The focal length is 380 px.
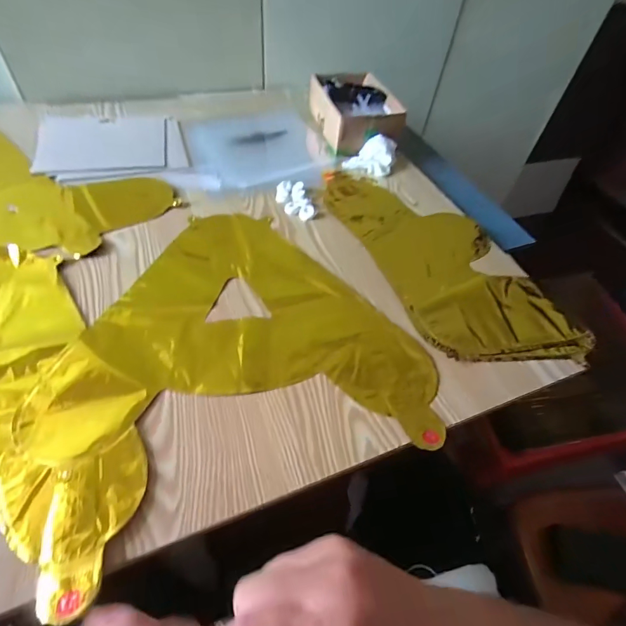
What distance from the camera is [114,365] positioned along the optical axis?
38.5 cm

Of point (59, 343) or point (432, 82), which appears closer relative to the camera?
point (59, 343)

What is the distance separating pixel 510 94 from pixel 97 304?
4.875 ft

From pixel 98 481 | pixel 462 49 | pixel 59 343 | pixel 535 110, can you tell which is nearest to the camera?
pixel 98 481

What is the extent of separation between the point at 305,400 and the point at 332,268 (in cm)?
19.6

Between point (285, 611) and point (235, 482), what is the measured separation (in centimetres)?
18.1

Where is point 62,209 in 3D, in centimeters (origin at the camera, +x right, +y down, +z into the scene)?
(-35.7, -14.7, 54.1)

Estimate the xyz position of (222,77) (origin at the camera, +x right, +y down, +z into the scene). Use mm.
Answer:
(-201, -524, 844)

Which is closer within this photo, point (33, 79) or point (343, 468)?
point (343, 468)

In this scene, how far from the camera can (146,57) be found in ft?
2.58

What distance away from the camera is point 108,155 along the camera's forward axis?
632 millimetres

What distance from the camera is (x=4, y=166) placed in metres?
0.58

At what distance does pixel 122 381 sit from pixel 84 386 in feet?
0.11

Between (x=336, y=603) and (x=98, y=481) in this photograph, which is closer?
(x=336, y=603)

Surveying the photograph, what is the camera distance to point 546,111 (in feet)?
4.14

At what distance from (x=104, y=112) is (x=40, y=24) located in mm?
168

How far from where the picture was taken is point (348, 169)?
667 millimetres

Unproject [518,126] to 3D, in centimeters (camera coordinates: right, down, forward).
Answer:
(71.6, -64.9, 132.3)

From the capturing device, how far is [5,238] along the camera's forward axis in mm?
489

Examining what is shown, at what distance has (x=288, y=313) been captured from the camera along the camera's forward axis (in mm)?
448

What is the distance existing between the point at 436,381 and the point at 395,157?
453 millimetres

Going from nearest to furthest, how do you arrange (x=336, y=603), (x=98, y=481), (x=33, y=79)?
(x=336, y=603)
(x=98, y=481)
(x=33, y=79)

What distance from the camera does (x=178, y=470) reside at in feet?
1.08
